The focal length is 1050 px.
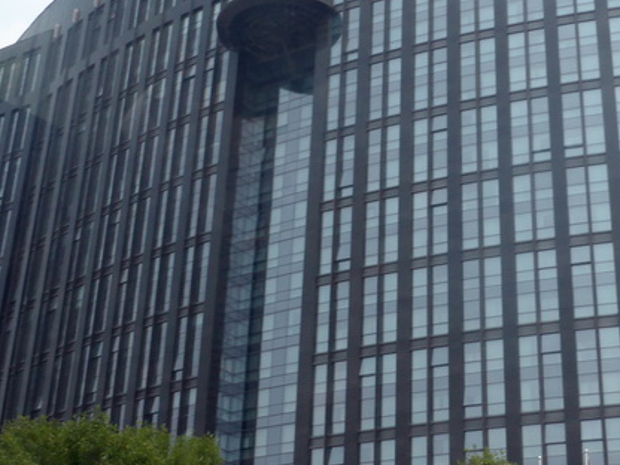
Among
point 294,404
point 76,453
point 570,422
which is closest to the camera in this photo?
point 76,453

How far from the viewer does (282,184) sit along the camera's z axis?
255ft

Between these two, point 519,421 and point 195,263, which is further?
point 195,263

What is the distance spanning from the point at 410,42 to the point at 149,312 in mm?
26997

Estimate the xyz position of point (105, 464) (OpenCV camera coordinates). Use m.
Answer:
(-6.99, 8.04, 37.79)

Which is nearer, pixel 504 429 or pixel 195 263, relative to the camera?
pixel 504 429

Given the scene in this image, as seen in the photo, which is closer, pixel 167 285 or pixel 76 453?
pixel 76 453

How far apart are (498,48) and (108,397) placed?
37.1m

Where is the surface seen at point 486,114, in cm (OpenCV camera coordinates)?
(1170, -788, 6905)

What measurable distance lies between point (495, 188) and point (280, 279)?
16.8 metres

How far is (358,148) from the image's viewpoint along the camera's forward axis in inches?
2905

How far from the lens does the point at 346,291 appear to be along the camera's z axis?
229 feet

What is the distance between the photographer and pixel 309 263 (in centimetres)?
7204

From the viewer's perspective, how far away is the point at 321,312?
70256 millimetres

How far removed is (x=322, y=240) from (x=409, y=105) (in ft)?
36.5

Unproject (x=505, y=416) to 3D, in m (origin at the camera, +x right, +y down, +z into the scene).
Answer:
(11.37, 10.73, 60.23)

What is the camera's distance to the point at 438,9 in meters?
74.8

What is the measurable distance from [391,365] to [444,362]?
3606mm

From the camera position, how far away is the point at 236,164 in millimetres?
79588

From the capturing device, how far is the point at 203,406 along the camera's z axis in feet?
231

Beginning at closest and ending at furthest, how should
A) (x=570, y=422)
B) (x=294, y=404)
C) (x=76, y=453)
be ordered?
(x=76, y=453)
(x=570, y=422)
(x=294, y=404)

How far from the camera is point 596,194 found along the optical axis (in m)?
63.0

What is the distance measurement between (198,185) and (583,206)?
99.3 ft
